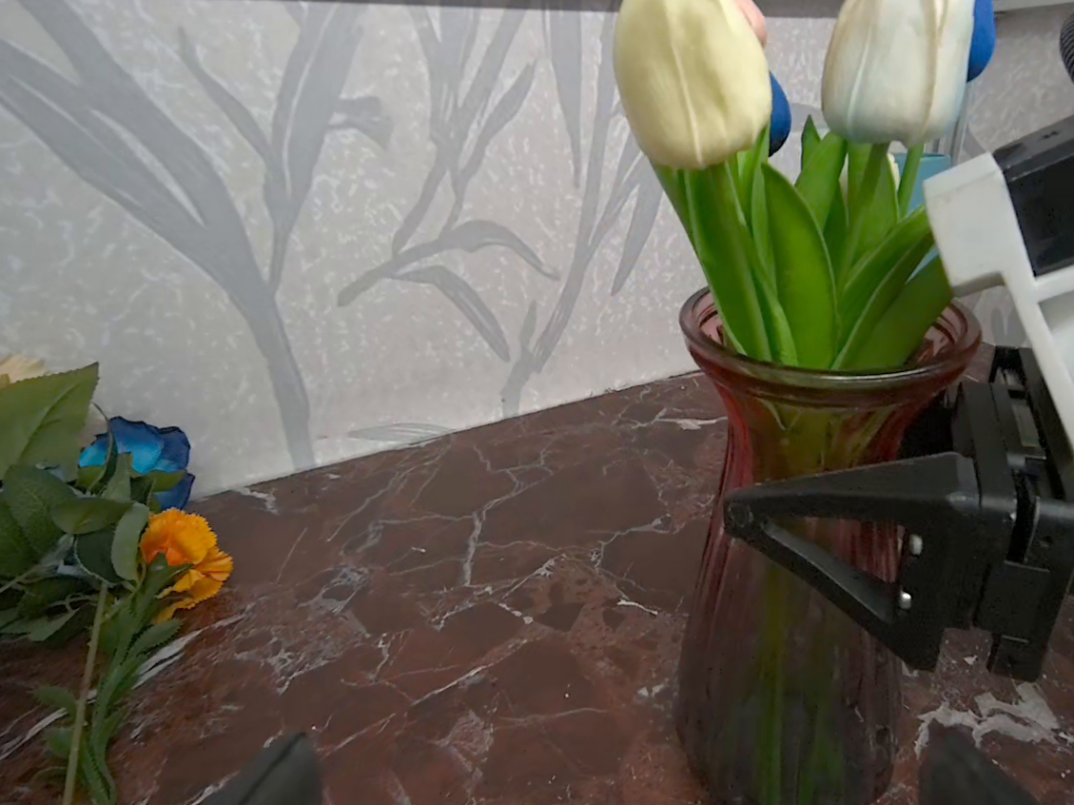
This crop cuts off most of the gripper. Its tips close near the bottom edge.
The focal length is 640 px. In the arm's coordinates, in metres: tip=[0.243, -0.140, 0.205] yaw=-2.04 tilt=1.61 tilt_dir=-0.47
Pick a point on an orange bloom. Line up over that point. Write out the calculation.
Orange bloom: at (180, 537)
Going straight down, the gripper lands: below the image
Error right in the image ≈ -0.282 m
Error up in the image ≈ 0.282 m
Image right, in the arm's axes = (cos(yaw), sin(yaw)) = (cos(-2.04), sin(-2.04)) = (-0.452, -0.892)
Image up, in the arm's axes = (-sin(yaw), cos(yaw)) = (0.892, -0.452)
Move = error right × image right + error up × image up = -0.282 × (-0.452, -0.892) + 0.282 × (0.892, -0.452) = (0.379, 0.124) m
Goal = tip + move = (0.243, -0.140) + (0.379, 0.124) = (0.622, -0.016) m
Distance to move = √(0.379² + 0.124²) = 0.399 m
Already lined up (within 0.02 m)? 0.399 ≥ 0.02, so no
